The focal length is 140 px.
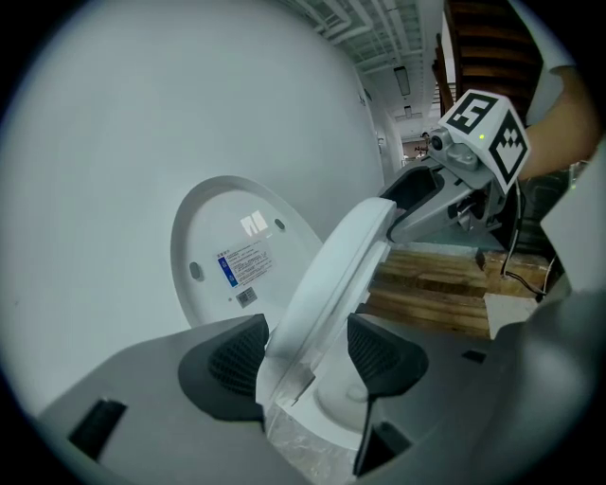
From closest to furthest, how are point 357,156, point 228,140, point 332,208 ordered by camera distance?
point 228,140 → point 332,208 → point 357,156

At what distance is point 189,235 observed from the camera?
28.0cm

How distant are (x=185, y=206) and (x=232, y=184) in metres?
0.141

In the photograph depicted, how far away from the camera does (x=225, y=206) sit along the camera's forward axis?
13.70 inches

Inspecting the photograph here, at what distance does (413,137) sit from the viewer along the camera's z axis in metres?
4.151

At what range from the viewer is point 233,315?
0.324 metres

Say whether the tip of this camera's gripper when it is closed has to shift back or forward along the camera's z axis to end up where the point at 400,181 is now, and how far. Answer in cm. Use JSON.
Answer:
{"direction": "forward", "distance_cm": 6.0}

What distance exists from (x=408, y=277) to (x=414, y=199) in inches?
37.02

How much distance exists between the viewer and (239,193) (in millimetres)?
374

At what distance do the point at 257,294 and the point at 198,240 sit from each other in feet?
0.681

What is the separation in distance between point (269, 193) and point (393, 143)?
370.5 centimetres

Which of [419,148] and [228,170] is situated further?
[419,148]

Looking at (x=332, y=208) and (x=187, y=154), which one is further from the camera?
(x=332, y=208)

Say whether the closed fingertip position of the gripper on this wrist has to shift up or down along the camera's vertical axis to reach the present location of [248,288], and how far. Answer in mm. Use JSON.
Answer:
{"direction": "down", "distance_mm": 67}

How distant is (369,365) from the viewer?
0.197 feet

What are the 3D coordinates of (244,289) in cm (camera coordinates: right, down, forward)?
(-16.1, 12.1, 35.6)

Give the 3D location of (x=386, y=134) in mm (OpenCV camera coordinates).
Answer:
(1514, -2044, 2059)

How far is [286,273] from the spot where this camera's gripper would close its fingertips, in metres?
0.340

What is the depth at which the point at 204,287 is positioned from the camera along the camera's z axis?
28.8 cm

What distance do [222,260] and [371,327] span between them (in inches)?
14.05

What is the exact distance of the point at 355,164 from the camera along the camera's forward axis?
1.020m

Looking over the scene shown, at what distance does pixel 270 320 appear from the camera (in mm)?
387

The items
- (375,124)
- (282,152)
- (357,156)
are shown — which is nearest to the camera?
(282,152)

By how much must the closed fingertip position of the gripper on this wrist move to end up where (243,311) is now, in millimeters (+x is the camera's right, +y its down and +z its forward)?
(-171, 125, 234)

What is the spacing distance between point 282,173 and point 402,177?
455mm

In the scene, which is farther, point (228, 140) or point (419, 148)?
point (419, 148)

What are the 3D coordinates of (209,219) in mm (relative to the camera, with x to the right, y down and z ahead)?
(-238, -62, 318)
